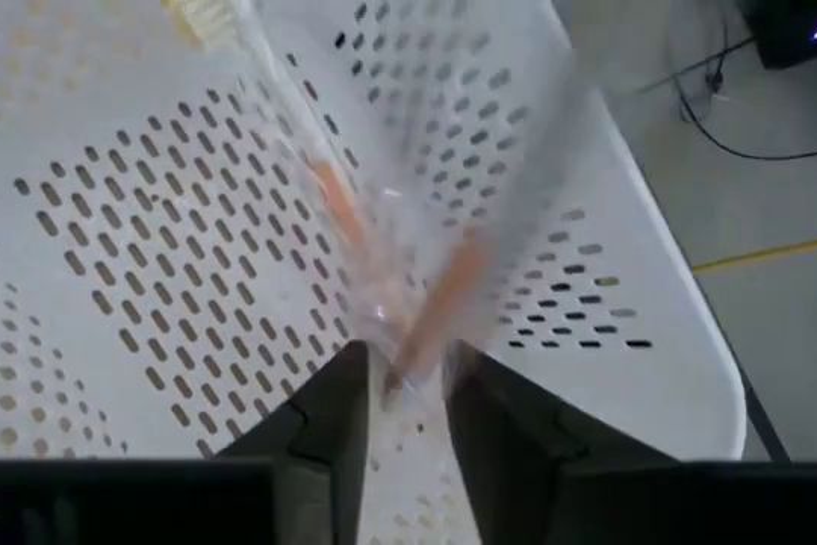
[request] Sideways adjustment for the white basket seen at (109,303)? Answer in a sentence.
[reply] That's 88 mm left.
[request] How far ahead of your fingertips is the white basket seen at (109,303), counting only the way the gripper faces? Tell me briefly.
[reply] 44 mm or so.
